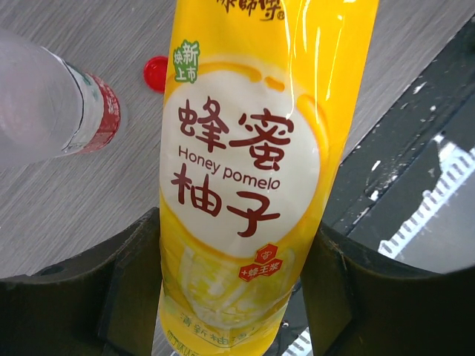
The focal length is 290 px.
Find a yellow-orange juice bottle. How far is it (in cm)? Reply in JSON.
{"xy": [266, 72], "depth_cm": 6.6}
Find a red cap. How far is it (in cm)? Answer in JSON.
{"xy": [156, 67], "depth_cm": 26.4}
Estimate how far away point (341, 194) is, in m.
0.315
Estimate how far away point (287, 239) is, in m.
0.088
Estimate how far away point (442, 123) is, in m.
0.318
